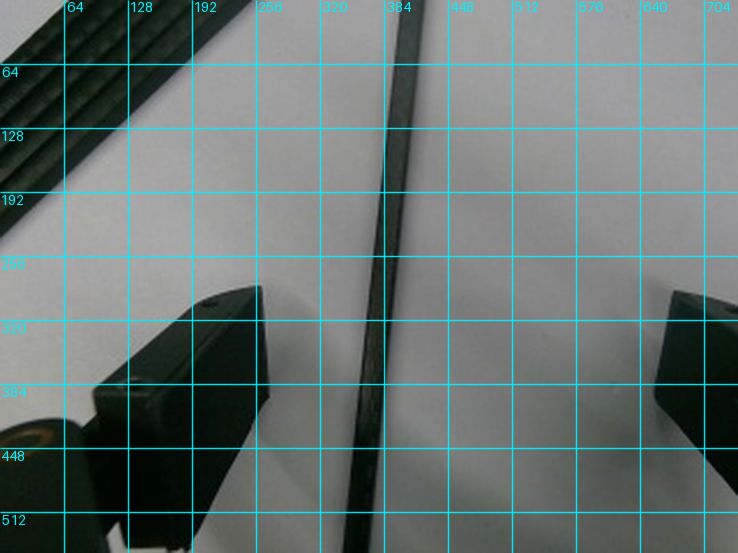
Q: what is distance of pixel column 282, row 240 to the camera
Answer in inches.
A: 4.3
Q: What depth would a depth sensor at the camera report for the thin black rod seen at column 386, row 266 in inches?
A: 4.2
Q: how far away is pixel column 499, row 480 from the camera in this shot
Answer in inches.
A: 3.8
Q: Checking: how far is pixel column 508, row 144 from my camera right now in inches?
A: 4.3
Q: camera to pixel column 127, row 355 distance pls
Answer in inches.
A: 4.3
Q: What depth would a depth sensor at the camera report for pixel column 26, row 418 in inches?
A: 4.2
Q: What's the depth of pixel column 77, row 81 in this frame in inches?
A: 4.7
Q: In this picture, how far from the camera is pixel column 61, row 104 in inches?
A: 4.6
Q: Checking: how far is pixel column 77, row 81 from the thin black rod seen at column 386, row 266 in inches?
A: 3.2
